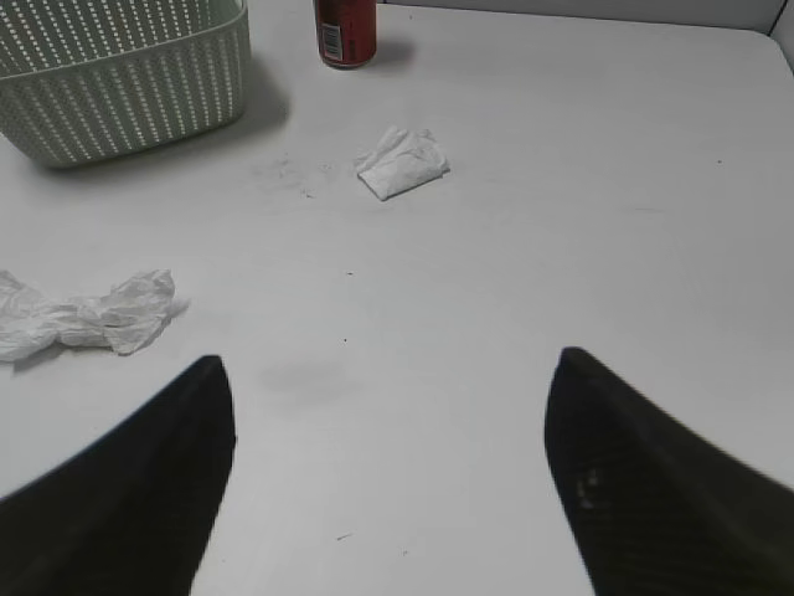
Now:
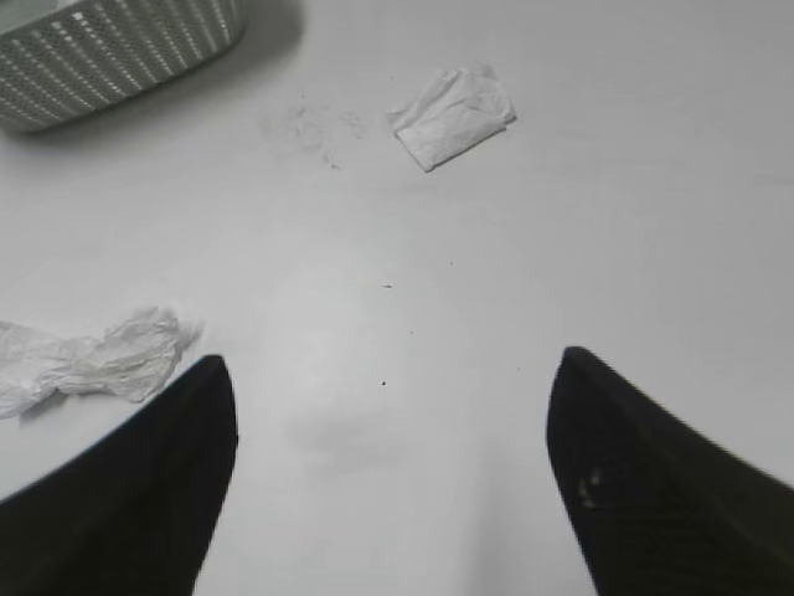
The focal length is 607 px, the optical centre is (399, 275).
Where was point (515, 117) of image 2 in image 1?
[449, 169]
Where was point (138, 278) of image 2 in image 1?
[139, 267]
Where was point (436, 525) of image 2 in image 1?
[389, 441]
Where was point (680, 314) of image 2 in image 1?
[579, 288]
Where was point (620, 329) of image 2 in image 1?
[535, 298]
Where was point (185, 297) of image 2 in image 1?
[179, 279]
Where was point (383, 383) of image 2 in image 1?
[346, 337]
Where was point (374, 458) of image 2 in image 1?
[336, 392]
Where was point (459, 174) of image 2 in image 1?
[407, 202]
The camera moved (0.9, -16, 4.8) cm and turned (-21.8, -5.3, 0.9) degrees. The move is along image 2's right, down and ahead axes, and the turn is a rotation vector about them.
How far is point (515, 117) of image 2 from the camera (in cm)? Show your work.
In image 1: (449, 169)
Lens distortion: small
With the camera's turn undone = (449, 169) rotated by (21.8, 5.3, -0.9) degrees = (515, -105)
Disparity in y = -105 − 117 = -222 px
Pixels from centre = -105 − 275 = -380 px
Depth = (focal length × move down − pixels from centre × move ahead) / disparity = (607 × (-16) − (-380) × 4.8) / (-222) = (-9712 − (-1824)) / (-222) = -7888 / (-222) = 35.5 cm
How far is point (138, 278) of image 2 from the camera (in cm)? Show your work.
In image 1: (139, 267)
Lens distortion: small
With the camera's turn undone = (139, 267) rotated by (21.8, 5.3, -0.9) degrees = (184, 32)
Disparity in y = 32 − 278 = -246 px
Pixels from centre = 32 − 275 = -243 px
Depth = (focal length × move down − pixels from centre × move ahead) / disparity = (607 × (-16) − (-243) × 4.8) / (-246) = (-9712 − (-1166.4)) / (-246) = -8545.6 / (-246) = 34.7 cm
